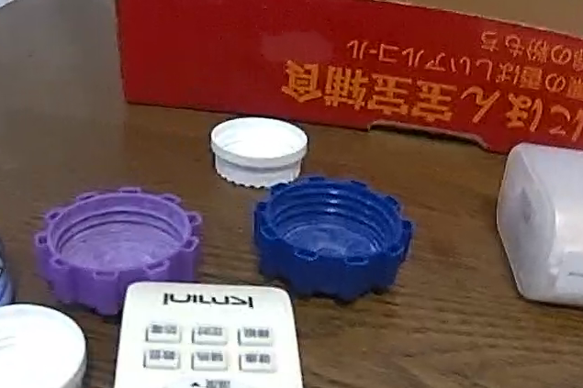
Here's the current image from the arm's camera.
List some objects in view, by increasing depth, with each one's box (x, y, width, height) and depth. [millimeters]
1. purple plastic lid: [34, 187, 168, 129]; 216 mm
2. blue plastic lid: [253, 176, 160, 125]; 229 mm
3. white plastic cap: [210, 117, 98, 71]; 274 mm

